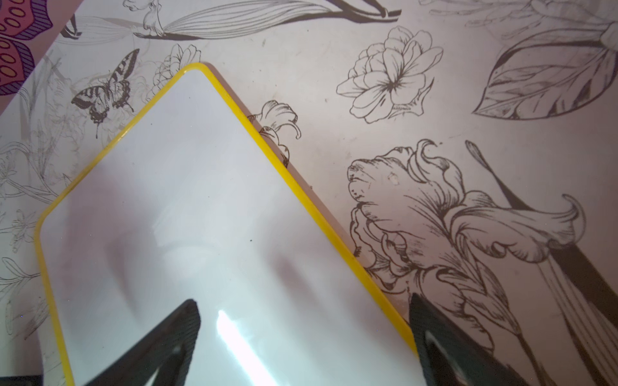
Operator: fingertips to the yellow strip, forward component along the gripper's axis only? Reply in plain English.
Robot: 2.8 cm from the fingertips.
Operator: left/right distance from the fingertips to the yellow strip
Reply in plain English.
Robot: For the yellow strip: 2.9 cm right.
